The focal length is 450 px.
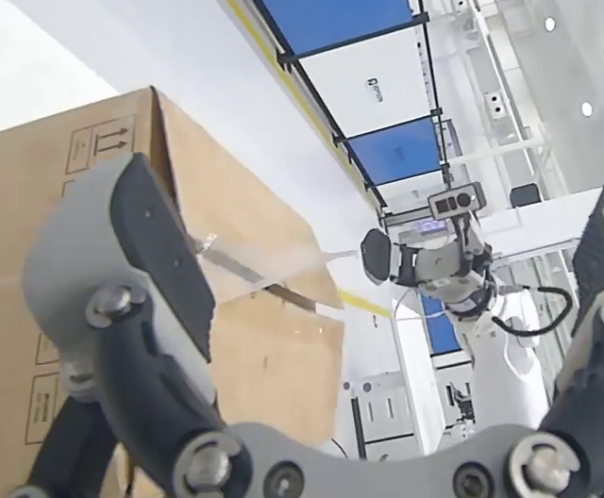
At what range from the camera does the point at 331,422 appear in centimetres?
50.3

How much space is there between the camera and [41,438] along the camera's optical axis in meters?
0.258

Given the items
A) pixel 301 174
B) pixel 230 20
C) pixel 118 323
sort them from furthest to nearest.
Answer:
1. pixel 301 174
2. pixel 230 20
3. pixel 118 323

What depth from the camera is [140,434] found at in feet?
0.256

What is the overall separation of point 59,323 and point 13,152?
0.298 metres

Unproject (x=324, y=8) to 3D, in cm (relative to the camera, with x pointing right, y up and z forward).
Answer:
(12.8, 164.6, 288.7)

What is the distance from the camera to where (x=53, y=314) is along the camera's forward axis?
0.297ft

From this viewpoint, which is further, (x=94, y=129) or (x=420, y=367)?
(x=420, y=367)

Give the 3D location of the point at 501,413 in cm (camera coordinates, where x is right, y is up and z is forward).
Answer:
(22.4, -18.8, 51.4)

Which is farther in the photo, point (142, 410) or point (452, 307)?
point (452, 307)

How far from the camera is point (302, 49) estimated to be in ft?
10.809

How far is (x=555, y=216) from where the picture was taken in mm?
5826

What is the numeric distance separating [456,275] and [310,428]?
0.670 feet

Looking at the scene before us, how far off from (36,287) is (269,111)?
10.065 feet

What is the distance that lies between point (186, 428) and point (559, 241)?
677.3 cm

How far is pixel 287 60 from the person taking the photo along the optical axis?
3319 millimetres

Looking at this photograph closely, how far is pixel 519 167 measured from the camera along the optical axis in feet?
22.055

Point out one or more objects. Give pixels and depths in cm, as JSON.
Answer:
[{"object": "box", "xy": [2, 319], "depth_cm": 29.0}]
